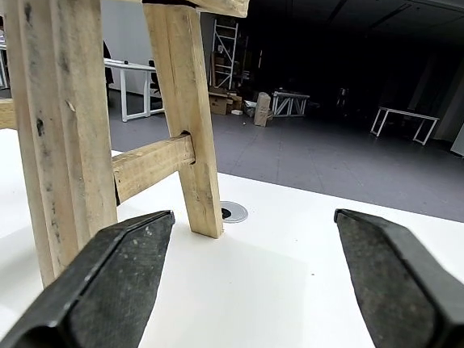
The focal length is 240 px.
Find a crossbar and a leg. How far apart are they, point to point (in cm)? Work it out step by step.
Crossbar: pixel (154, 164), depth ≈ 18.8 cm
Leg: pixel (56, 130), depth ≈ 11.6 cm
Difference in the image plane ≈ 1.7 cm
Depth difference = 18.8 - 11.6 = 7.2 cm
Straight-line distance = √(difference in the image plane² + depth difference²) = √(1.7² + 7.2²) = 7.4 cm
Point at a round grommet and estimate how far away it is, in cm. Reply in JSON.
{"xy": [233, 210], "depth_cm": 34.2}
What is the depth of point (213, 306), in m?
0.20
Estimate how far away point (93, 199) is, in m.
0.13
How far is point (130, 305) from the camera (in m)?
0.07
